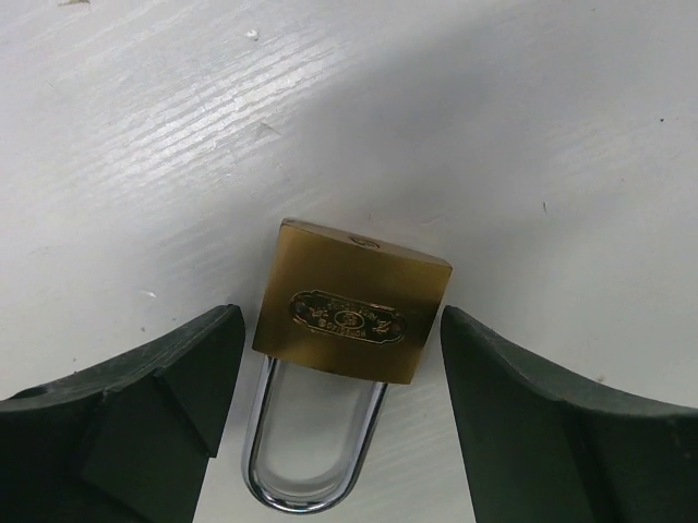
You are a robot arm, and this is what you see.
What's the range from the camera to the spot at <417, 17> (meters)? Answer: 0.125 metres
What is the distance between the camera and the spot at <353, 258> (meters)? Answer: 0.131 metres
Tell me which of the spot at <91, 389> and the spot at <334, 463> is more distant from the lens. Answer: The spot at <334, 463>
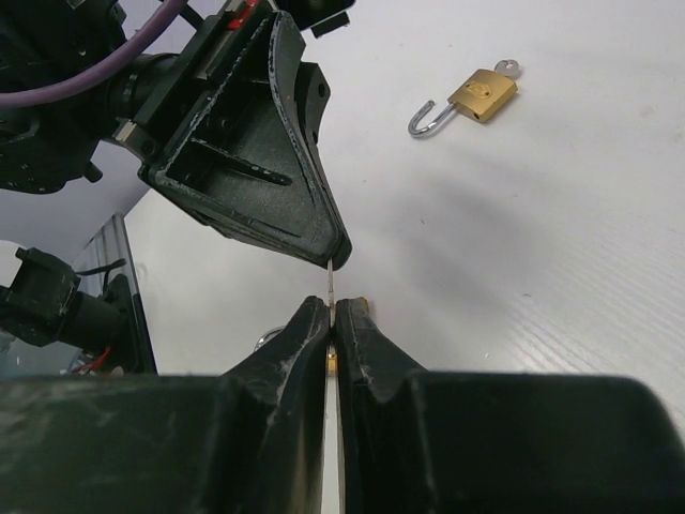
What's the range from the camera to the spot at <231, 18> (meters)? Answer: 0.193 metres
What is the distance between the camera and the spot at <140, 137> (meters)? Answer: 0.171 metres
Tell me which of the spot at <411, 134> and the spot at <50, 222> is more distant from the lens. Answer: The spot at <50, 222>
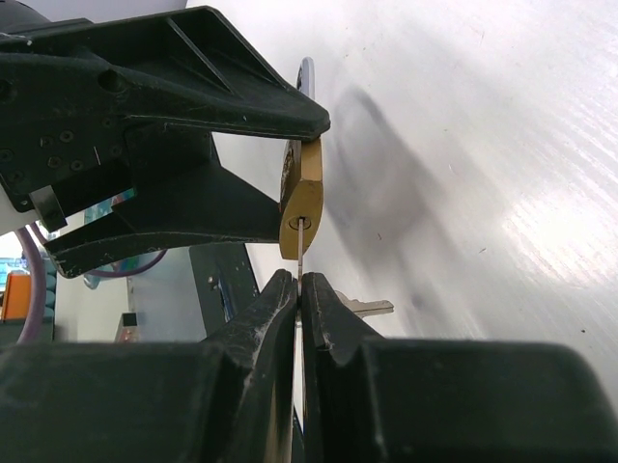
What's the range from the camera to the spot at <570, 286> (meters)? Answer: 0.136 metres
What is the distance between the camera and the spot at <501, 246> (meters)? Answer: 0.157 metres
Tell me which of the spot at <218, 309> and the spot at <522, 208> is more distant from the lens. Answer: The spot at <218, 309>
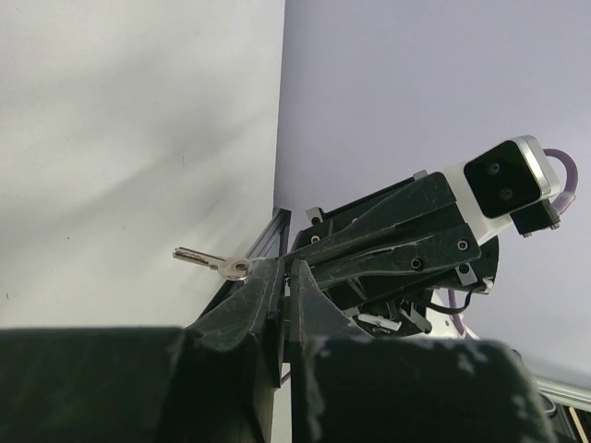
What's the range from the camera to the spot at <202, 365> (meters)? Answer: 0.042 metres
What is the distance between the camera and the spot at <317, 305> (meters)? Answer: 0.093 metres
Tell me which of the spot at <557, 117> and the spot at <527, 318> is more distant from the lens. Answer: The spot at <527, 318>
